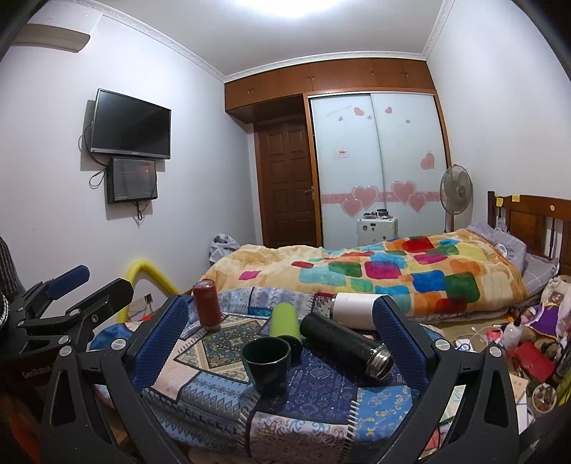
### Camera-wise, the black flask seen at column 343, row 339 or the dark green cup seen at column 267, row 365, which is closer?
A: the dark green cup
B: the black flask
A: the dark green cup

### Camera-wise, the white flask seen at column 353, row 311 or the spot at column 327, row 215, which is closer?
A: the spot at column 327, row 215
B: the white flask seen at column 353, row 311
B: the white flask seen at column 353, row 311

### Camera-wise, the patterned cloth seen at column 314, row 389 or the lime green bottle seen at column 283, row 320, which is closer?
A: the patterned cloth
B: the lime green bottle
A: the patterned cloth

